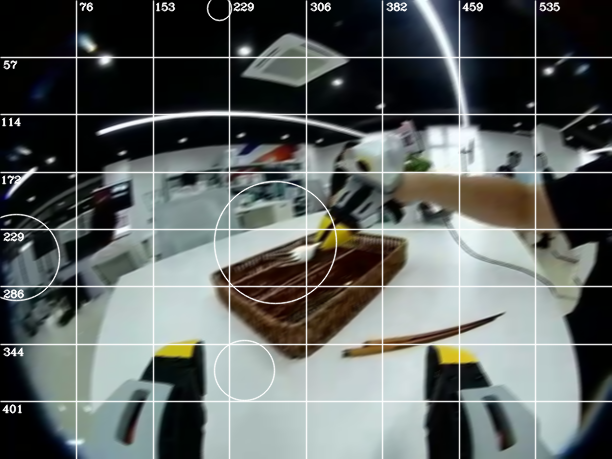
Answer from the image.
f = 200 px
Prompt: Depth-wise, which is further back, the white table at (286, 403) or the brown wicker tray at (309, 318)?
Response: the brown wicker tray

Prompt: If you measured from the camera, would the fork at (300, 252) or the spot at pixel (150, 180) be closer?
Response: the fork at (300, 252)

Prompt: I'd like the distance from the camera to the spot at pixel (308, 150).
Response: 5239 mm

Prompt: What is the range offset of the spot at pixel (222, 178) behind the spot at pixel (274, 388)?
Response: 3693 mm

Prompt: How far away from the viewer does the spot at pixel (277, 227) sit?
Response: 1015 mm

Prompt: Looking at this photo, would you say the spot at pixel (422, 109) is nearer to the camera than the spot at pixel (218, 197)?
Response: no

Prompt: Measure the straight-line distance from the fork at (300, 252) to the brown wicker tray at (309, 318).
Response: 104 mm

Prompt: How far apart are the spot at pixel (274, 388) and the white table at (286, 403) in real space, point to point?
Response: 23 mm

